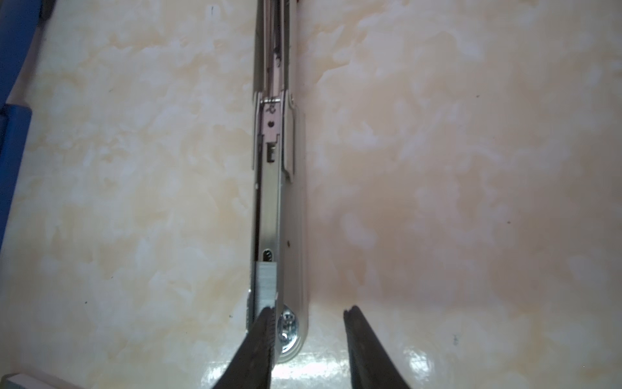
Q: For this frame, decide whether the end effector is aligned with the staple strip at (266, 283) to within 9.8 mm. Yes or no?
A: No.
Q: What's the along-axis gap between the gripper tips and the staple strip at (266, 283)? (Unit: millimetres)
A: 23
